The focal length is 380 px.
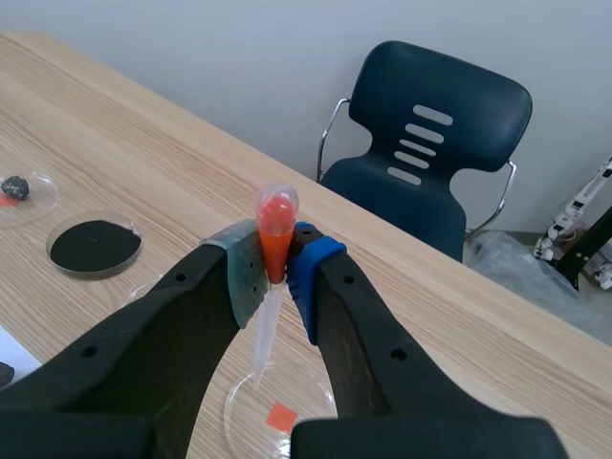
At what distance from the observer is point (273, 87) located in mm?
1054

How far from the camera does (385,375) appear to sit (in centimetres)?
6.0

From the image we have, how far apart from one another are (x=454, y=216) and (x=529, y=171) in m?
0.54

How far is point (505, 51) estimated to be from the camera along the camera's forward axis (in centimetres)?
102.6

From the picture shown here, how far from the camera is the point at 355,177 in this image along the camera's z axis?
1082 mm

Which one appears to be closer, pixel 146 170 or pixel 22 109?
pixel 146 170

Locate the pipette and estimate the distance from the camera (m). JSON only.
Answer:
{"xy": [275, 239], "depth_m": 0.100}

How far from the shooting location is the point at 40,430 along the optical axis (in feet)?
0.14

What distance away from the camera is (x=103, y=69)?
65.9 centimetres

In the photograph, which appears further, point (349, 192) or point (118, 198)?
point (349, 192)

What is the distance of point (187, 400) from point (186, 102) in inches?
43.15

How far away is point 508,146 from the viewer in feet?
2.96

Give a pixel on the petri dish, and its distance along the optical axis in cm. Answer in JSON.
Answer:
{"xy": [277, 415], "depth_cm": 30.8}

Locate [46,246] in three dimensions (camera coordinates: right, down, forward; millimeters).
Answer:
(-268, 18, 373)

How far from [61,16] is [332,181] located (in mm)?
756

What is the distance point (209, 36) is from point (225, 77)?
4.39 inches

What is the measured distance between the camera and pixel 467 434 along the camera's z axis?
44mm

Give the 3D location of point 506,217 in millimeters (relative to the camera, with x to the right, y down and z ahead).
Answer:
(813, -43, 1554)

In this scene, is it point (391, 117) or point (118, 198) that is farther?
point (391, 117)
